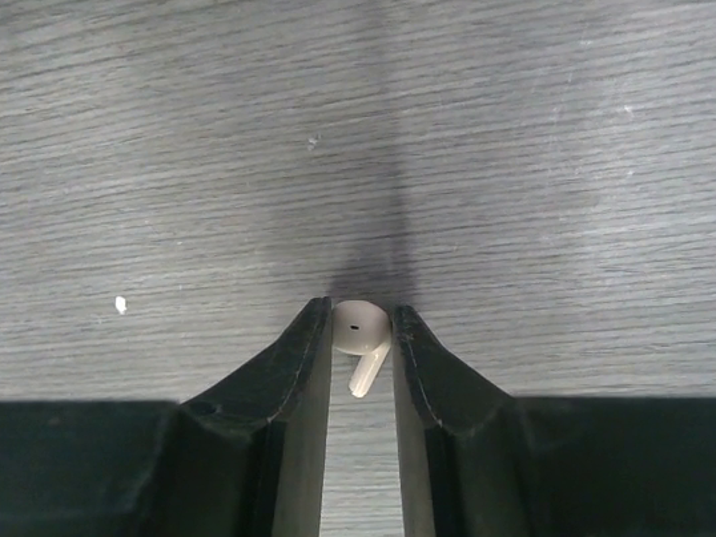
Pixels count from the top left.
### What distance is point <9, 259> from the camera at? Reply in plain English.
About 0.165 meters.

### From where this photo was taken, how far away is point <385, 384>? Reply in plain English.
Roughly 0.162 meters.

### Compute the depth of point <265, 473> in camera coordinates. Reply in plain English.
Estimated at 0.064 meters.

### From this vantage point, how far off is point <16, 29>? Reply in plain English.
Roughly 0.140 meters from the viewpoint.

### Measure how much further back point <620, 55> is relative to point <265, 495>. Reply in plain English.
0.058 meters more distance.

